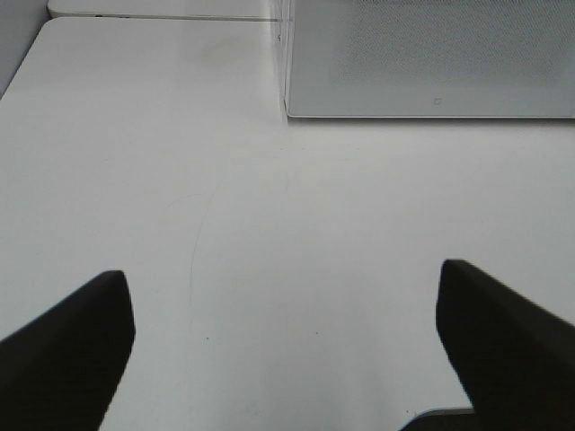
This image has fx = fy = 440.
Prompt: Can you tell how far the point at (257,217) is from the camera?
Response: about 44.1 cm

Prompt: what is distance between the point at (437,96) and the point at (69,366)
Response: about 50.0 cm

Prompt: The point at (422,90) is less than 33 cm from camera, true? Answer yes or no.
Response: no

